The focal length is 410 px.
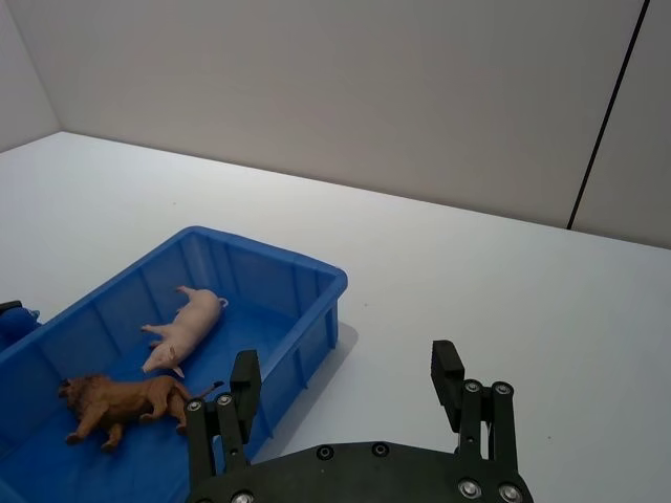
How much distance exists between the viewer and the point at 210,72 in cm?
62.5

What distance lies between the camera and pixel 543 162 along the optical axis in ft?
1.576

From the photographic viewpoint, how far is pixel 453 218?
20.95 inches

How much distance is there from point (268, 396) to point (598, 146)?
1.407 feet

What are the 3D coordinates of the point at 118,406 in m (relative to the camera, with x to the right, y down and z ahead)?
(-0.153, 0.110, 0.292)

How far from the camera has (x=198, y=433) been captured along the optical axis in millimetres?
138

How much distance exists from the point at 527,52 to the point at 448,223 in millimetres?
205

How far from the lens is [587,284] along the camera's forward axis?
0.421 meters

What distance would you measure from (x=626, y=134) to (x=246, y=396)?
1.538 ft

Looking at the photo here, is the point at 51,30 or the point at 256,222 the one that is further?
the point at 51,30

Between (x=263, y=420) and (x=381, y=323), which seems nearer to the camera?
(x=263, y=420)

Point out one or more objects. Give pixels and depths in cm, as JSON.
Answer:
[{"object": "box", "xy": [316, 312], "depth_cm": 30.5}]

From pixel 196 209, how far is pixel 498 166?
40.4 centimetres

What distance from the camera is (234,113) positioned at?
64.8 centimetres

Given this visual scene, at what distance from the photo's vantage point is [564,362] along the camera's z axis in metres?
0.345

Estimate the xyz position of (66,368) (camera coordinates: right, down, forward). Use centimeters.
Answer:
(-20.8, 9.0, 31.8)

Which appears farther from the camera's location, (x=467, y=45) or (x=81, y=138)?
(x=81, y=138)

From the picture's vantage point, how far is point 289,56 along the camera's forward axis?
551 millimetres
